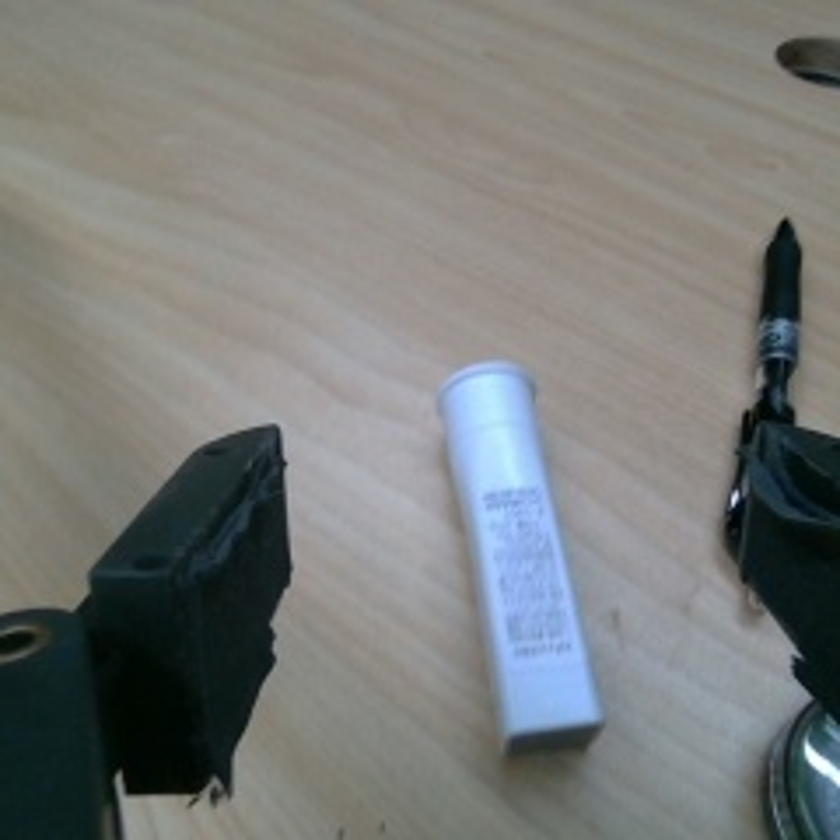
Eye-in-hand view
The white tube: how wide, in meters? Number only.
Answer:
0.019
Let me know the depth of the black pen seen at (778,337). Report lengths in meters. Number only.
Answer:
0.222
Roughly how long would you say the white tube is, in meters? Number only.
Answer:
0.089
